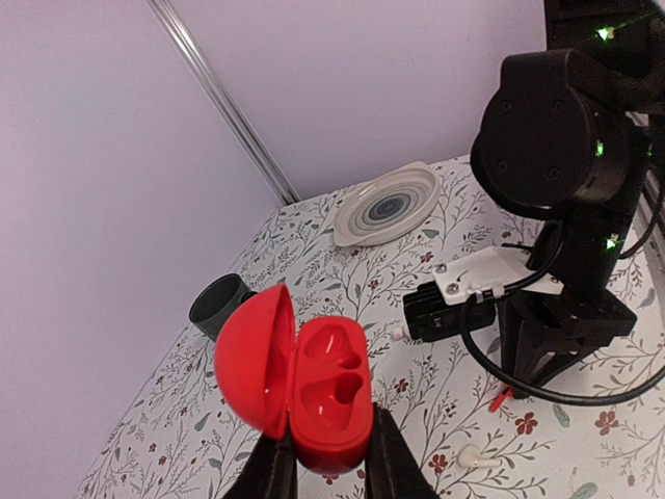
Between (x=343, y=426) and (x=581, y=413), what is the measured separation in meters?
0.227

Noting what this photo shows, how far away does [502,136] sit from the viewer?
14.0cm

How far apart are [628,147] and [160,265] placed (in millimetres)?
671

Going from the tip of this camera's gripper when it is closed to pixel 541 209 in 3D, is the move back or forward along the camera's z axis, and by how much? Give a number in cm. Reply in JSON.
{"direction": "forward", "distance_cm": 6.7}

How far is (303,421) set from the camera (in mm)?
80

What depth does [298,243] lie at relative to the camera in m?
0.654

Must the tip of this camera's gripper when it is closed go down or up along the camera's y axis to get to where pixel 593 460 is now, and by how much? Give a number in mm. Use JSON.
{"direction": "down", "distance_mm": 94}

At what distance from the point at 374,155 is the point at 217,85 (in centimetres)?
39.8

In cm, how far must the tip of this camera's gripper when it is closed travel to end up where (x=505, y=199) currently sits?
12.5

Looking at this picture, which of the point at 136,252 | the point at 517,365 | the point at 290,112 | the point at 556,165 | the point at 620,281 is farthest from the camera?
the point at 290,112

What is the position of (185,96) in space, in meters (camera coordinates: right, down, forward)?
(-0.318, -0.328, 0.694)

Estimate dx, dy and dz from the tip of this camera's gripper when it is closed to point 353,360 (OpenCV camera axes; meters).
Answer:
(0.007, -0.019, 0.003)

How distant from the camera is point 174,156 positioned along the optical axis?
0.658 m

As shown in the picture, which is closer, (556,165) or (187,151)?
(556,165)

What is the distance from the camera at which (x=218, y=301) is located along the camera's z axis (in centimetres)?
48.3

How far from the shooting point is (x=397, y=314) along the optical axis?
38.4 cm

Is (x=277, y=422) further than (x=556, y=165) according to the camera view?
No

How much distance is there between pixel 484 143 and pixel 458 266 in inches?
3.32

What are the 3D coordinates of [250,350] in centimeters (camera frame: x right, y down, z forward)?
(-1.9, 2.6, 8.4)

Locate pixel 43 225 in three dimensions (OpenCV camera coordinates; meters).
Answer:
(-0.458, -0.032, 0.439)

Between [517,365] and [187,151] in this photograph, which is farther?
[187,151]

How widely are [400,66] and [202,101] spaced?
0.446 metres

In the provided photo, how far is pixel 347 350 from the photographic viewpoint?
0.099m

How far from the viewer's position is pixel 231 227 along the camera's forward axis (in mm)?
758

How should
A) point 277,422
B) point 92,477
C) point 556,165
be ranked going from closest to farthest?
1. point 277,422
2. point 556,165
3. point 92,477

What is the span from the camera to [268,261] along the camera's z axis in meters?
0.660

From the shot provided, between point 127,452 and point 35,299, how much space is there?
0.273 m
